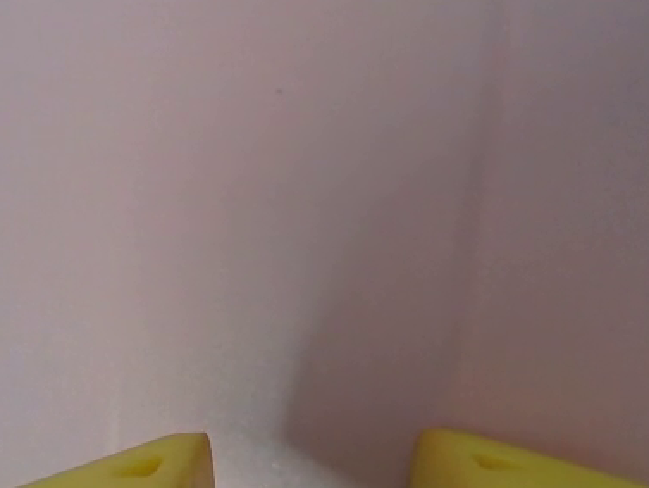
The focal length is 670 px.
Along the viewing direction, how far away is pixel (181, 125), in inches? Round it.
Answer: Close to 4 inches.
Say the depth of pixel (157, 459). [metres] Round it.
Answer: Around 0.08 metres.
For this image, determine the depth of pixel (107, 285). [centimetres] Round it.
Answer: 11 centimetres or so.
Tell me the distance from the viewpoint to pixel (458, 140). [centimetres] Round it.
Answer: I'd estimate 8 centimetres.
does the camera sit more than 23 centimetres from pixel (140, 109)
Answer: no
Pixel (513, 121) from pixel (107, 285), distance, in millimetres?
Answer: ~69 millimetres
